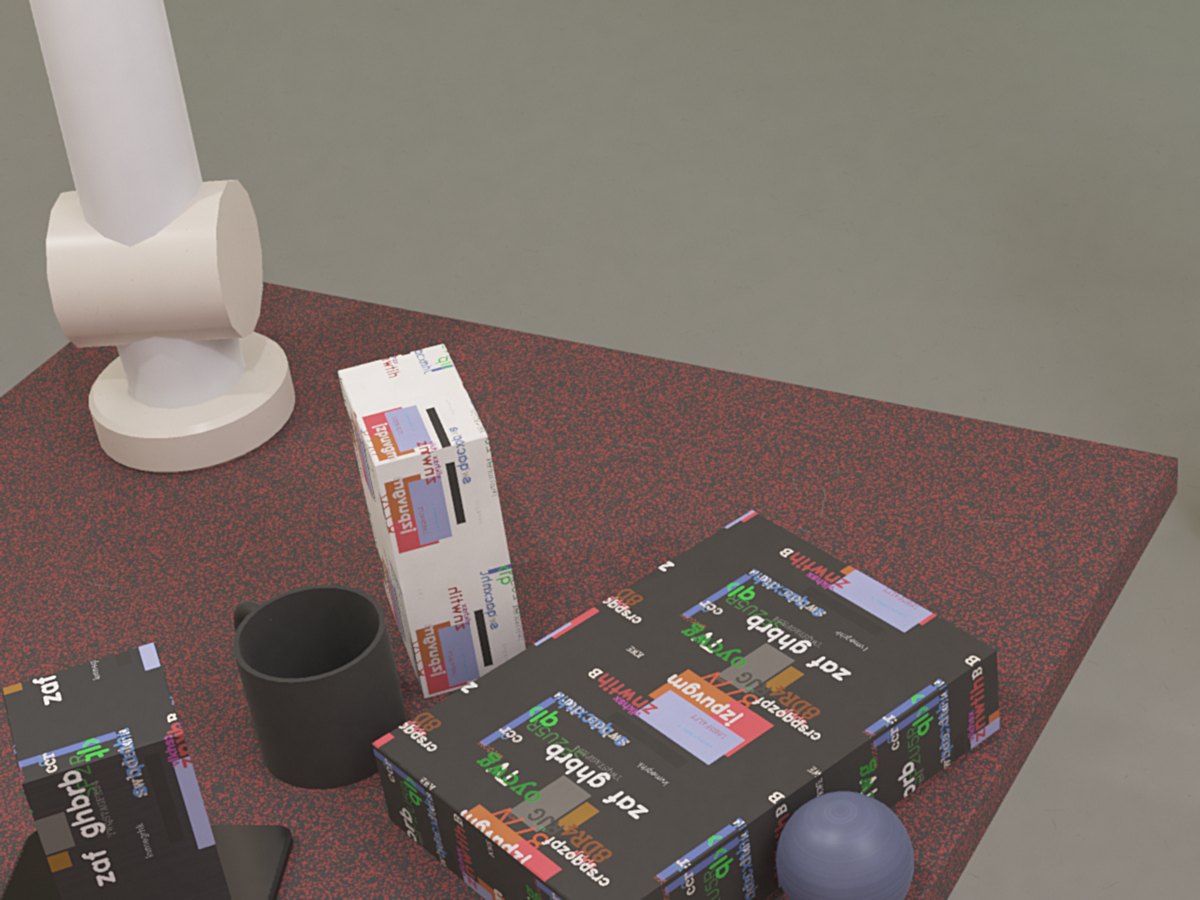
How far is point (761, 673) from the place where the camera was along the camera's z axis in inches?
48.34

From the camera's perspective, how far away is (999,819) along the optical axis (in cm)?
220.9

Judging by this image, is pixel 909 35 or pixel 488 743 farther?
pixel 909 35

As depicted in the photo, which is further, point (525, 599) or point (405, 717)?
point (525, 599)

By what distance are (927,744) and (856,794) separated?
9.0 cm

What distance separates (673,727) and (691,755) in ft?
0.079

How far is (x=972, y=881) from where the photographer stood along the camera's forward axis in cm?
214.7

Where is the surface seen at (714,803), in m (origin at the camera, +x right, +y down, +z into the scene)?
(0.056, 0.174, 1.151)

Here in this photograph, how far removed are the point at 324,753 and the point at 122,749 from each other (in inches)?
10.64

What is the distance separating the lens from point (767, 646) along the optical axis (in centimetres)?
124.5

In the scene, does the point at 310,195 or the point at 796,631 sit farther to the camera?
the point at 310,195

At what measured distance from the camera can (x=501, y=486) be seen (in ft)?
4.911

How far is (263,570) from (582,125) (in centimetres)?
214.9

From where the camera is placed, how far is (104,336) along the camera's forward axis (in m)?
1.523

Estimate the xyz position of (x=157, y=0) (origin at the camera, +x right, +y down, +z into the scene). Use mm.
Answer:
(-273, -277, 1443)

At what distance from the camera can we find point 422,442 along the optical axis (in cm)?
125.2

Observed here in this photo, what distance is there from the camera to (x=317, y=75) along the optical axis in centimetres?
378.3
